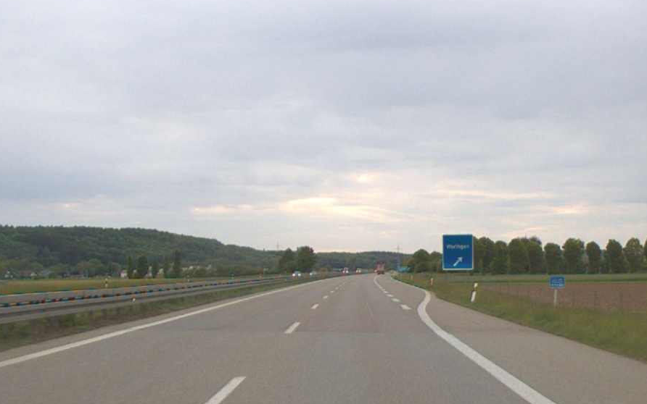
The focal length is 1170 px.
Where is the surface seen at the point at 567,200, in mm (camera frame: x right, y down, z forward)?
(8285, -42, 39489)

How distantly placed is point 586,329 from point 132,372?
45.5ft

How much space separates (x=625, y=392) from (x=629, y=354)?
7386 mm

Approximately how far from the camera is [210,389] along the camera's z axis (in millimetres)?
15070

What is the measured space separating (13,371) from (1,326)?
322 inches

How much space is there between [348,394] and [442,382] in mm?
1918

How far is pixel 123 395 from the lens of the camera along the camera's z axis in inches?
550

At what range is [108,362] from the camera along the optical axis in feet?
62.7

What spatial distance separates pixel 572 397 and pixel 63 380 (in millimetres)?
6769

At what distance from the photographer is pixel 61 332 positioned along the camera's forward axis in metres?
27.2

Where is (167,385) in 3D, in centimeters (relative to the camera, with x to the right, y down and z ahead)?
(-202, 228, 1525)

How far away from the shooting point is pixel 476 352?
21651 mm

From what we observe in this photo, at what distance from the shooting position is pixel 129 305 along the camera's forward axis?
4057 centimetres

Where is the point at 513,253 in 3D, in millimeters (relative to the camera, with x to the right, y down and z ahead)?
(6444, 1657, 39521)

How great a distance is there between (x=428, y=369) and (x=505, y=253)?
22146mm

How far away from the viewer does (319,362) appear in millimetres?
19333

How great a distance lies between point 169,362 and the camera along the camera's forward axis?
63.2ft

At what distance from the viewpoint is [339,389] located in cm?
1513
